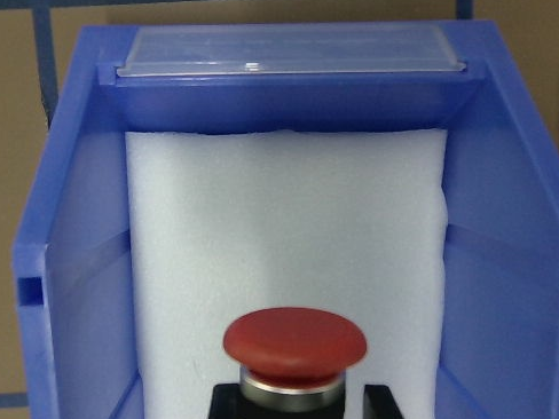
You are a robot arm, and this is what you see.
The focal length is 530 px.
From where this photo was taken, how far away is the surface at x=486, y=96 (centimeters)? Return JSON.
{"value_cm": 24.8}

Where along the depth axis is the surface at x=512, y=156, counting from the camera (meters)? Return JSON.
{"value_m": 0.228}

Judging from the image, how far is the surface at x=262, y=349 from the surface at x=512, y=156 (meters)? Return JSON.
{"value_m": 0.145}

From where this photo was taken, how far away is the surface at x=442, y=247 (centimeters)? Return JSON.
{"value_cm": 29.1}

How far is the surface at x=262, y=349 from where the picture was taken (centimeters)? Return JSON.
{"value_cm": 15.0}

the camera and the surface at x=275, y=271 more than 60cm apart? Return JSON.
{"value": false}

